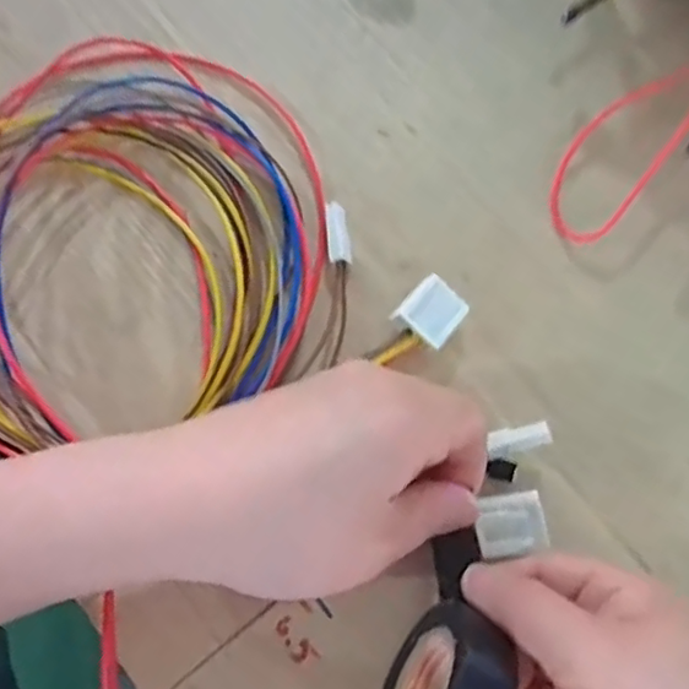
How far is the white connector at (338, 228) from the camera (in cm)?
29.2
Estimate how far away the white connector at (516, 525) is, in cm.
25.0
